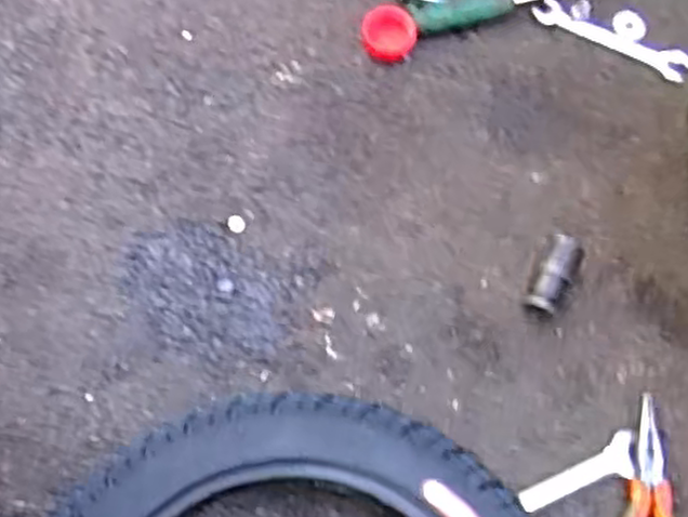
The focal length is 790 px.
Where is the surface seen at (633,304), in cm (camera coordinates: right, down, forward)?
(22.8, 3.6, 63.8)

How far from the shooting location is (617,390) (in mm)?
617

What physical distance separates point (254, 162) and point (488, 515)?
0.330 m

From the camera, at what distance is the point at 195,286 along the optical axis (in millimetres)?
621

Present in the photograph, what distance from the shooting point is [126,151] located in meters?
0.652

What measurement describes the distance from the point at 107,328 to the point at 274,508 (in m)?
0.187

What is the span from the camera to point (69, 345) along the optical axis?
598 millimetres

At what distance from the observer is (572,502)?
1.921 ft

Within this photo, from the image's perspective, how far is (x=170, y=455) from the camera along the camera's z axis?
514mm

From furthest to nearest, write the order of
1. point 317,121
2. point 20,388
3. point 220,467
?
point 317,121, point 20,388, point 220,467

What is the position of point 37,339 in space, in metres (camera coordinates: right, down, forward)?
(-0.235, 0.062, 0.597)

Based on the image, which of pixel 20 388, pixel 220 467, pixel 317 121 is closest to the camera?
pixel 220 467

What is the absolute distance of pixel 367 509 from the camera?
0.578 m

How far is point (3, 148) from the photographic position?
0.646 metres

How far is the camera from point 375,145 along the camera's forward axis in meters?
0.672

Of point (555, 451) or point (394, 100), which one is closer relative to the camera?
point (555, 451)

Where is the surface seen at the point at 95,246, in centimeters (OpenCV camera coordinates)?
(-19.9, -1.0, 62.6)

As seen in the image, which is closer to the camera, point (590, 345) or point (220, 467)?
point (220, 467)

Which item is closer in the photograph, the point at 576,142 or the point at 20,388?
the point at 20,388

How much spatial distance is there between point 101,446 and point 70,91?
30.0 centimetres

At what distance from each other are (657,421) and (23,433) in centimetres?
46.8

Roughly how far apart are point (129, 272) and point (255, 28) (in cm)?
24.4

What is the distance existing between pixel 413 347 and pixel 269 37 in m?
0.299
